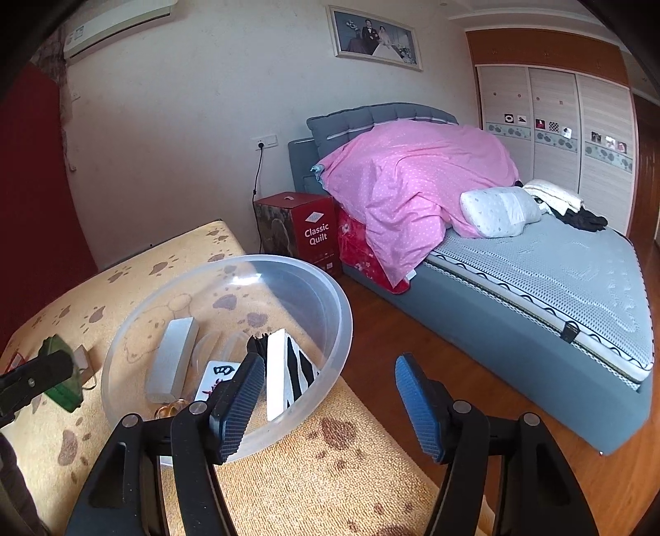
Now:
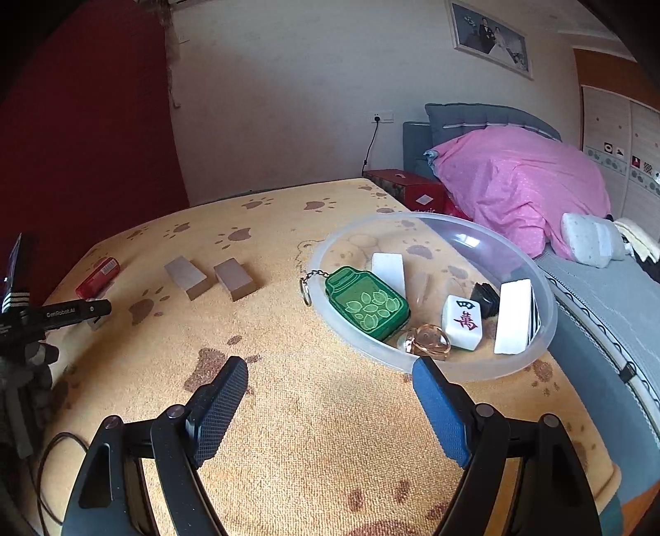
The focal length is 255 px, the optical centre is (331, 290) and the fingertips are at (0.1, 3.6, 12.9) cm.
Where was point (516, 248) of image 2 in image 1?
[323, 276]
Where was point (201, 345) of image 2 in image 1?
[63, 427]
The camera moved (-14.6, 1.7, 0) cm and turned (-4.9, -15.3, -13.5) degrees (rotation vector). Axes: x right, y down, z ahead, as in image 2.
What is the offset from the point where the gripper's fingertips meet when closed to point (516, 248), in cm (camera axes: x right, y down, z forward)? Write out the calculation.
Match in image 1: (323, 276)
Lens distortion: too large to triangulate
Estimated depth ≈ 22.2 cm
Right of the camera ≈ 20.2 cm
Down from the camera ≈ -4.6 cm
Offset = (right, down, depth) - fingertips = (20.2, -4.6, 22.2) - (0.1, 3.6, 12.9) = (20.1, -8.2, 9.3) cm
Would closing now pinch that exact spot? no
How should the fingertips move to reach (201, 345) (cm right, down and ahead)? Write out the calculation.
Match in image 1: (63, 427)
Lens distortion: too large to triangulate
Estimated depth ≈ 19.6 cm
Right of the camera ≈ -11.2 cm
Down from the camera ≈ 4.7 cm
Offset = (right, down, depth) - fingertips = (-11.2, 4.7, 19.6) - (0.1, 3.6, 12.9) = (-11.3, 1.1, 6.7) cm
Would closing now pinch that exact spot? no
